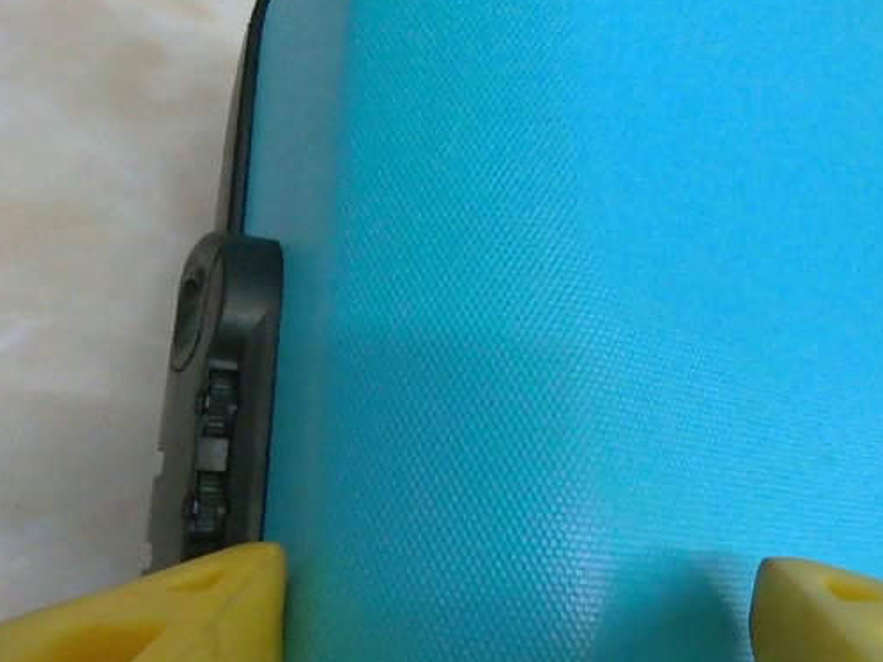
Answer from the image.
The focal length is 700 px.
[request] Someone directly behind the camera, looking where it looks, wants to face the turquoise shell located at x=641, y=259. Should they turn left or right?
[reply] Right
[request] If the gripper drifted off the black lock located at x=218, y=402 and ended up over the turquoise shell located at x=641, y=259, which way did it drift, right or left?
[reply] Right
